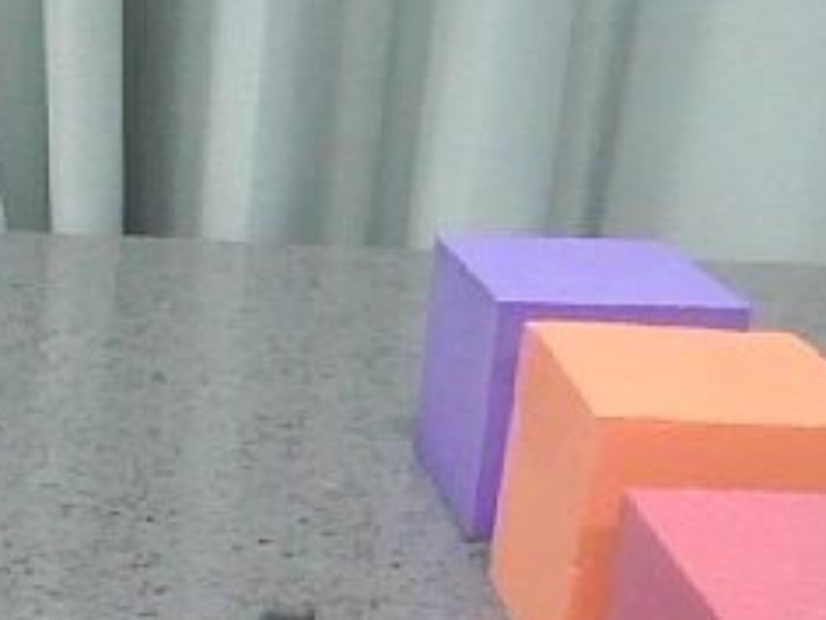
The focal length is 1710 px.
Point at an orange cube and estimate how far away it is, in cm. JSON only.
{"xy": [624, 408], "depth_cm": 31.7}
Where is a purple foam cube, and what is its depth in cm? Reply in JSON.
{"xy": [498, 285], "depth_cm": 40.1}
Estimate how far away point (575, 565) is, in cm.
32.3
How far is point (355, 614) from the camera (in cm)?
36.5
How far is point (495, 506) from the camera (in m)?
0.404
